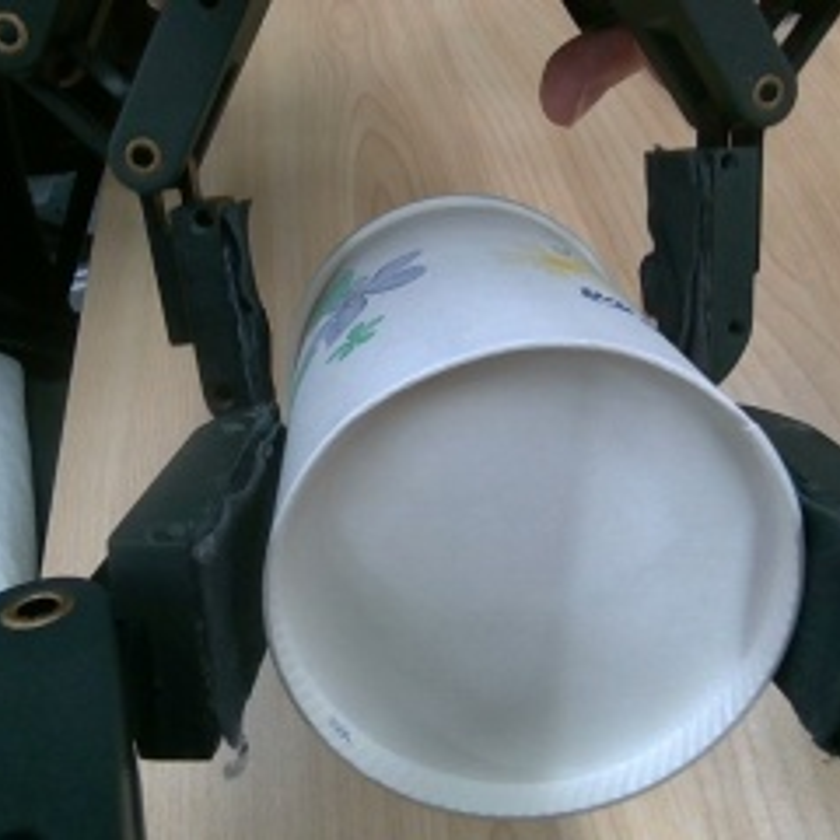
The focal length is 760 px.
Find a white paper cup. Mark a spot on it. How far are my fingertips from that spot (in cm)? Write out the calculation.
Where the fingertips would meet: pixel (495, 477), depth ≈ 11.2 cm
White paper cup: pixel (537, 547), depth ≈ 7.3 cm
Forward = object depth − fingertip depth = 7.3 − 11.2 = -3.9 cm
Right of the fingertips ≈ 0.1 cm
Down from the fingertips ≈ 0.4 cm
Total distance = √(forward² + right² + down²) = √((-3.9)² + 0.1² + 0.4²) = 3.9 cm
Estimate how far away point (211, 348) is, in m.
0.12
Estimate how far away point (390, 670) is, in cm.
7.6
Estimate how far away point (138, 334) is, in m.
0.29
